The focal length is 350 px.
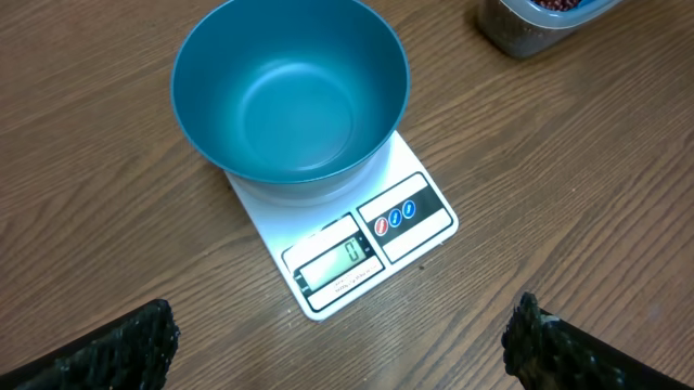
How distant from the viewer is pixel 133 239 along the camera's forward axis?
1.006 ft

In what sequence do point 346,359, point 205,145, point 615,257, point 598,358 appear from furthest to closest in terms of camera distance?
1. point 615,257
2. point 346,359
3. point 205,145
4. point 598,358

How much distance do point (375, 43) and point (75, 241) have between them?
12.09 inches

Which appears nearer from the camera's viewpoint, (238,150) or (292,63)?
(238,150)

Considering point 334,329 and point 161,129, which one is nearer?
point 334,329

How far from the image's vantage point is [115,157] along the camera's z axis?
1.093 feet

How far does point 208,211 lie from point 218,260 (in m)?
0.05

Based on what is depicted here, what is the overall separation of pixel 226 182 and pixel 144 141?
94 millimetres

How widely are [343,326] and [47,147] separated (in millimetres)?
327

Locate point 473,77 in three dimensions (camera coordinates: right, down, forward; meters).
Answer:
(0.134, -0.127, 0.377)

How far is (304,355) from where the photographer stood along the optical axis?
0.28m

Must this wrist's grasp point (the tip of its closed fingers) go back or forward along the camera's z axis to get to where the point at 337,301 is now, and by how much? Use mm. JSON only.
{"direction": "forward", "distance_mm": 185}

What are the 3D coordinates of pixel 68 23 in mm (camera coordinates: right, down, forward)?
(-310, -192, 387)

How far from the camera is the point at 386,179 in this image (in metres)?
0.31

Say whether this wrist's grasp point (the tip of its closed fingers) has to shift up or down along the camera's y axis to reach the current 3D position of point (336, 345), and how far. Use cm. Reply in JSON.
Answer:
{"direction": "down", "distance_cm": 8.7}

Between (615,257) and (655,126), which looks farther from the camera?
(655,126)

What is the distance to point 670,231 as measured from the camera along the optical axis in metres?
0.33

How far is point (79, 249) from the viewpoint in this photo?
302mm

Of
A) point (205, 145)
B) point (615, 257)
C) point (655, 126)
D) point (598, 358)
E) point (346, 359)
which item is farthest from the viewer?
point (655, 126)

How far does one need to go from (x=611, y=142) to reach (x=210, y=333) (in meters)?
0.42

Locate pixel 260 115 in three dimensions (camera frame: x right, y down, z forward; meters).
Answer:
(-0.076, -0.070, 0.306)

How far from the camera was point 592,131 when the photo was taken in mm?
359

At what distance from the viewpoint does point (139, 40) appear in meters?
0.38

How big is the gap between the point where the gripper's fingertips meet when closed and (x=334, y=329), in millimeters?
207

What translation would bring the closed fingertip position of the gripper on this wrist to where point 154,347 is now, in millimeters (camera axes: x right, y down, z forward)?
(-47, 4, -9)

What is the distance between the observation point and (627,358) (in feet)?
0.21

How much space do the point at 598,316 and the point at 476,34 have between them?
31.2 centimetres
